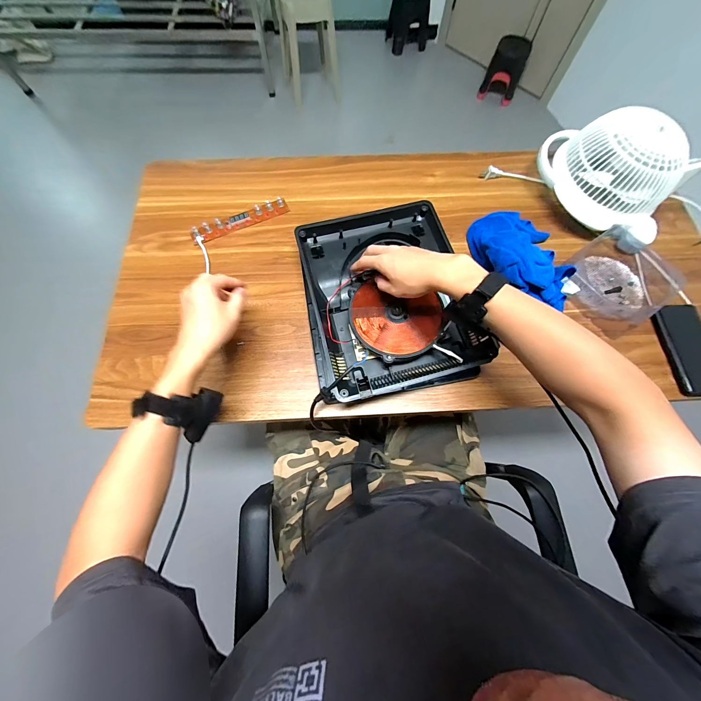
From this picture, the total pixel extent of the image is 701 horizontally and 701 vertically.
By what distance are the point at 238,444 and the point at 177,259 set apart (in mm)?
625

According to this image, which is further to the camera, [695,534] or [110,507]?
[110,507]

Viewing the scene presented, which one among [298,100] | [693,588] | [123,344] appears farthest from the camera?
[298,100]

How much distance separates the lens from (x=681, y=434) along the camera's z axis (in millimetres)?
269

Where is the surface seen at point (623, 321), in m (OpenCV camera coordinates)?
(0.491, -0.053, 0.536)

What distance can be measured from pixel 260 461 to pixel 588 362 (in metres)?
0.950

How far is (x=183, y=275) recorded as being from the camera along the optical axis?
58.3 cm

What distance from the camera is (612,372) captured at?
0.984 feet

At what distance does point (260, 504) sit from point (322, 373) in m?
0.261

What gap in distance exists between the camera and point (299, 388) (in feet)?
1.674

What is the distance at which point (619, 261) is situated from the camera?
1.986ft

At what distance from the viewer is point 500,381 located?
52.4 centimetres

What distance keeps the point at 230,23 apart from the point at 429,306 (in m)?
2.351

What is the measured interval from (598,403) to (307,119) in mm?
2412

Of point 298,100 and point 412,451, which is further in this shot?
point 298,100

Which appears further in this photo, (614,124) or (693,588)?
(614,124)

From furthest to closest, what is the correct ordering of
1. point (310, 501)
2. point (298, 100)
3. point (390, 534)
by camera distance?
point (298, 100)
point (310, 501)
point (390, 534)

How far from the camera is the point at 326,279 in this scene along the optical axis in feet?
1.796

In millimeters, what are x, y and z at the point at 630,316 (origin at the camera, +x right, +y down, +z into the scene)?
(518, -63, 551)

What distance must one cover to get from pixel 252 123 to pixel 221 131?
0.258 metres

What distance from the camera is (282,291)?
22.55 inches

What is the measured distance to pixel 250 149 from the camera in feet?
7.263

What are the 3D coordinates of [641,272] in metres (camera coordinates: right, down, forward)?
(0.586, -0.158, 0.601)
